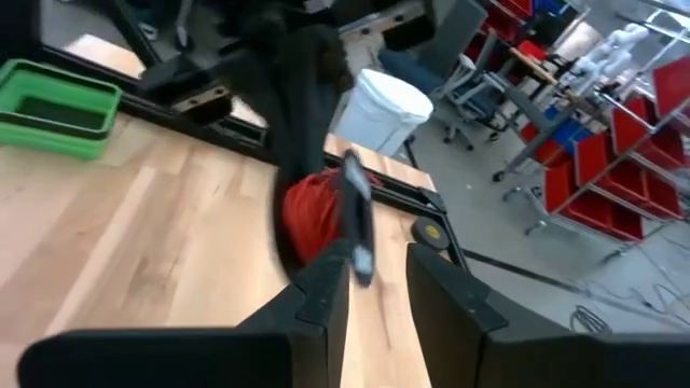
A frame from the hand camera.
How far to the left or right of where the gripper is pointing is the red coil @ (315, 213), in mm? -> 25 mm to the left
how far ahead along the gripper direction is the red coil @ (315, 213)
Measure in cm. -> approximately 5.4 cm
